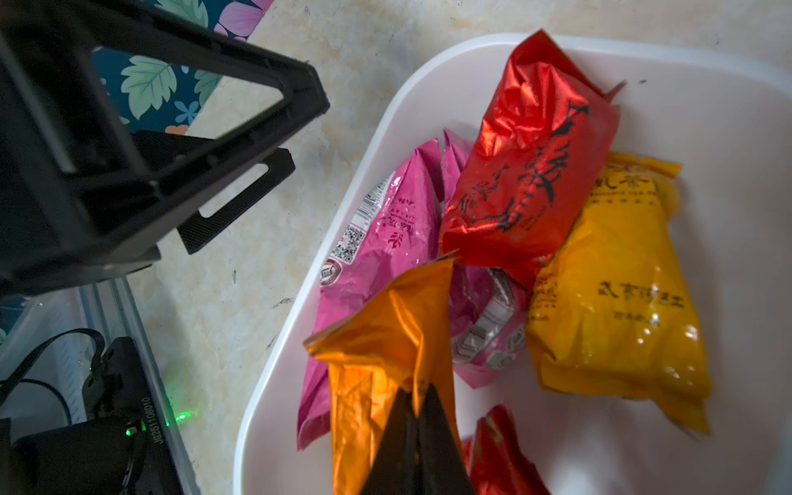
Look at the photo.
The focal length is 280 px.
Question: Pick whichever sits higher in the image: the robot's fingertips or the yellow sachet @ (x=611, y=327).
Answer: The yellow sachet @ (x=611, y=327) is higher in the image.

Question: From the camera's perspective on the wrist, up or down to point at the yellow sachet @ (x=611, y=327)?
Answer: Pointing the TCP at the yellow sachet @ (x=611, y=327) means moving it in the image up.

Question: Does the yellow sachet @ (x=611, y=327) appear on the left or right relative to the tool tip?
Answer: Aligning the TCP with the yellow sachet @ (x=611, y=327) requires a shift to the right.

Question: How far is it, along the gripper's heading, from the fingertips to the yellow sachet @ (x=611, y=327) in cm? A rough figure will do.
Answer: The along-axis distance from the fingertips to the yellow sachet @ (x=611, y=327) works out to 1 cm.

